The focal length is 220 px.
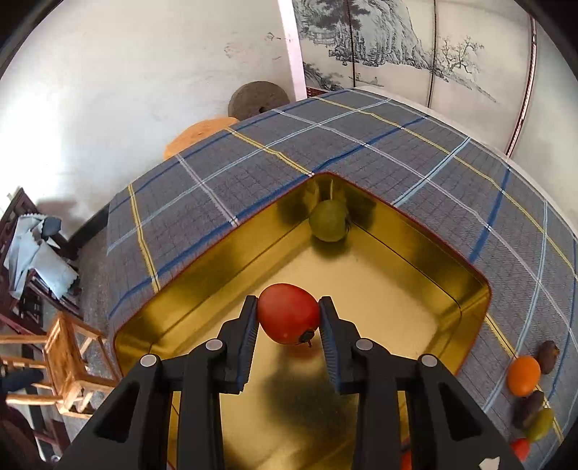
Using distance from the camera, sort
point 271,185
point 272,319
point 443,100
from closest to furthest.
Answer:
point 272,319 → point 271,185 → point 443,100

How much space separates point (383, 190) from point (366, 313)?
146 mm

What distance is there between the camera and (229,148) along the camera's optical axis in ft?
1.100

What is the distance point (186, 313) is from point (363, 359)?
16.0 cm

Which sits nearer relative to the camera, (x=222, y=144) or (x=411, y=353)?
(x=411, y=353)

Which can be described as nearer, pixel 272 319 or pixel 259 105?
pixel 272 319

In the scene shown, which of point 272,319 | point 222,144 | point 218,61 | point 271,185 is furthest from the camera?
point 218,61

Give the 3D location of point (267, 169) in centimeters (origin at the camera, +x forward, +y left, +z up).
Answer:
(28.4, 2.5, 10.2)

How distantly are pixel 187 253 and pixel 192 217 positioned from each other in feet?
0.174

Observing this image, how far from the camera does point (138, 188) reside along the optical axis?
325mm

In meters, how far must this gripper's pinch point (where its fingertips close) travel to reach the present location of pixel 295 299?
0.030

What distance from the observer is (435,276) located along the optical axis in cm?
15.8

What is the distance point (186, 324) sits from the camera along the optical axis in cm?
17.5

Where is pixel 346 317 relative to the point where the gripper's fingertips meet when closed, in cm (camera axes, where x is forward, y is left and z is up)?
(3.4, -4.6, -1.9)

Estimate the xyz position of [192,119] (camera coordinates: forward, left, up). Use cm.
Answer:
(124.1, 64.7, 85.7)

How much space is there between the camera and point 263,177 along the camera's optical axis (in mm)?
274

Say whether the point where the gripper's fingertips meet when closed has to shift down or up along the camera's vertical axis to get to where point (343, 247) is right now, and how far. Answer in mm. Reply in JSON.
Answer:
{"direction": "up", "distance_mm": 35}

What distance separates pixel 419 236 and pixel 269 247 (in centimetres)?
13.2

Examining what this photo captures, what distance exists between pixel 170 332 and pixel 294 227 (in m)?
0.157

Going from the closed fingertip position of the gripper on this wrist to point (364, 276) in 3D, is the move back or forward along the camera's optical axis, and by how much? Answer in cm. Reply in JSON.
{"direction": "forward", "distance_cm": 5.1}

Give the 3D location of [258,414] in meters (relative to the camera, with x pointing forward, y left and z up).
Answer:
(0.129, 0.021, -0.124)

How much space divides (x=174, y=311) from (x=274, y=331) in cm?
11.2

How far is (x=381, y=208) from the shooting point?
0.544 feet

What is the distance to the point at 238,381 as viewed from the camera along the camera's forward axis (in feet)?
0.209

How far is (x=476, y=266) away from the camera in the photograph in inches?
6.41

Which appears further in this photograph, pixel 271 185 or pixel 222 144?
pixel 222 144

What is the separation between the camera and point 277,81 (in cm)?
133.6
